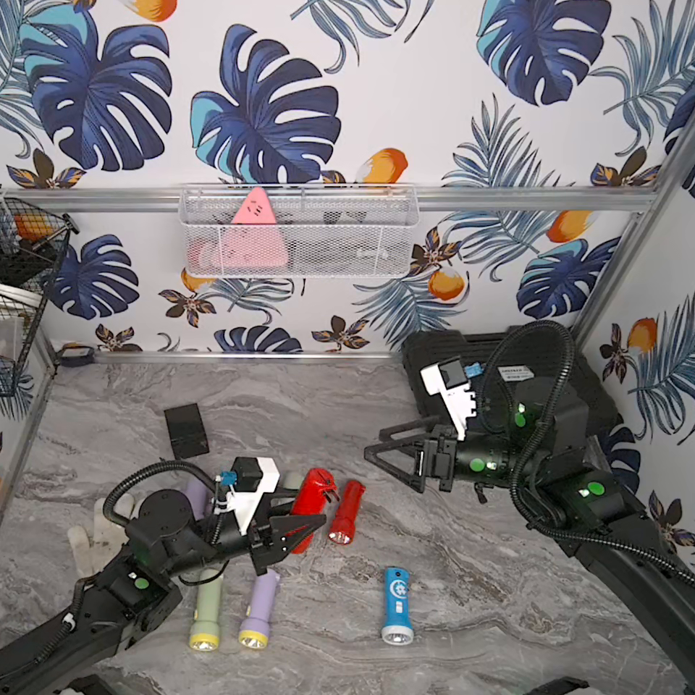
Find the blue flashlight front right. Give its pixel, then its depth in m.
(397, 630), 0.820 m
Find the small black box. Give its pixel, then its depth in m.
(185, 424), 1.074 m
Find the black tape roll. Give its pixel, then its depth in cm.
(74, 353), 124.0 cm
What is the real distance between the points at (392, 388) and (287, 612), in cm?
54.4
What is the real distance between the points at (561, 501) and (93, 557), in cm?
73.6
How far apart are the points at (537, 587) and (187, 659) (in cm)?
58.6
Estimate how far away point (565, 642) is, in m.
0.851
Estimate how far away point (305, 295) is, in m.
1.154
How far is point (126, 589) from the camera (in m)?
0.594
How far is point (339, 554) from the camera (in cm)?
94.2
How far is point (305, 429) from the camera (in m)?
1.117
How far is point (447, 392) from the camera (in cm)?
61.5
